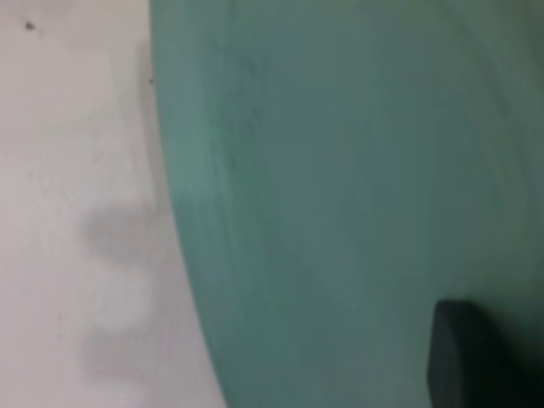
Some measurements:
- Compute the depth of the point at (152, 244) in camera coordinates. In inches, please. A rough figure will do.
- Approximately 13 in.
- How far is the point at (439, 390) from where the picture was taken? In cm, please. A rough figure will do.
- Looks like 12 cm.
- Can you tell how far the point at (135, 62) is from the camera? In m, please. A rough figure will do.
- About 0.33 m.
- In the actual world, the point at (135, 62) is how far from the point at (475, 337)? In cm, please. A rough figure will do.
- Straight line: 27 cm.
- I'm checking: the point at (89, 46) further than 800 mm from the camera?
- No.
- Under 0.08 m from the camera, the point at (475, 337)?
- No.
